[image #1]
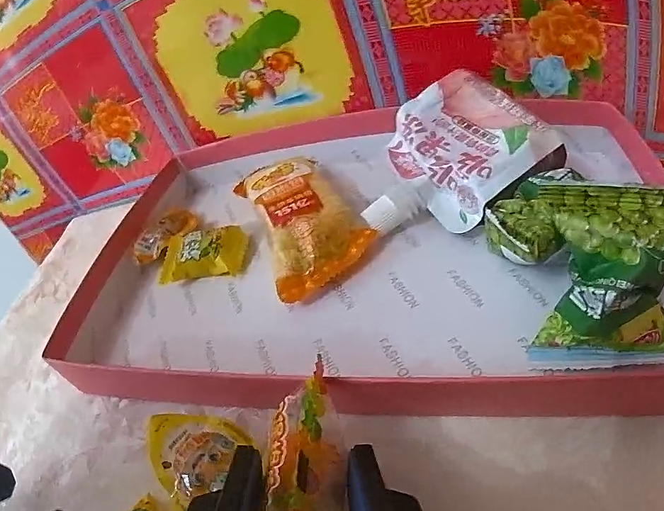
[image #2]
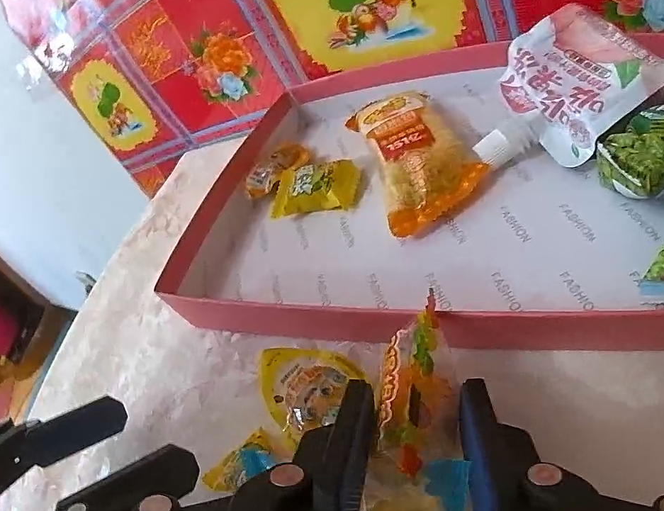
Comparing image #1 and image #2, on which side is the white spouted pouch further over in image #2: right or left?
right
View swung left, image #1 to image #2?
yes
